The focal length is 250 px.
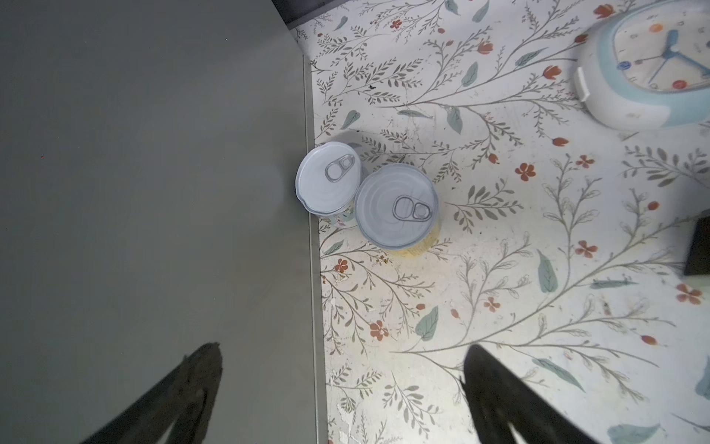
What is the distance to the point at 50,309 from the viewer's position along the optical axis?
3.66 inches

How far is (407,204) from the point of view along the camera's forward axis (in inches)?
8.60

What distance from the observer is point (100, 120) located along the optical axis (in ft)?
0.387

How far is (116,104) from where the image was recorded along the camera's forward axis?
12.5 cm

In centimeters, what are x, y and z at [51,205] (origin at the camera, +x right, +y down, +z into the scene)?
(-11.4, -0.4, 9.7)

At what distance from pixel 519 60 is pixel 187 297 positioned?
37.3 cm

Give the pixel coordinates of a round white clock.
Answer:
(649, 66)

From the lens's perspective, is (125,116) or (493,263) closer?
(125,116)

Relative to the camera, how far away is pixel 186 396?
7.2 centimetres

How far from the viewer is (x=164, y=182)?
0.143 metres

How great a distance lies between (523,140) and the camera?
25.2cm

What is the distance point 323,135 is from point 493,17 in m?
0.244

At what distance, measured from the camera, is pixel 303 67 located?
36.8 centimetres

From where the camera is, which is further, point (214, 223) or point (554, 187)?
point (554, 187)

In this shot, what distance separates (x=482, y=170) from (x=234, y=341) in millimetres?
268

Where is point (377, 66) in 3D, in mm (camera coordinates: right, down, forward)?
(49, -194, 344)

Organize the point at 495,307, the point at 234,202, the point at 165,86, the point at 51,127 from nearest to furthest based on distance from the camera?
the point at 51,127
the point at 165,86
the point at 234,202
the point at 495,307

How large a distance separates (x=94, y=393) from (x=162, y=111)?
136 millimetres
